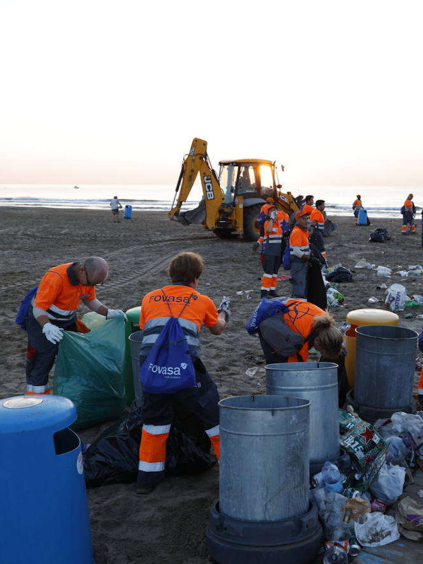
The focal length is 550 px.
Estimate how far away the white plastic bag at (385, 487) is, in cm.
330.9
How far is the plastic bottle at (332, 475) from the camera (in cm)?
323.6
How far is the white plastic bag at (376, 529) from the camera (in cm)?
293.2
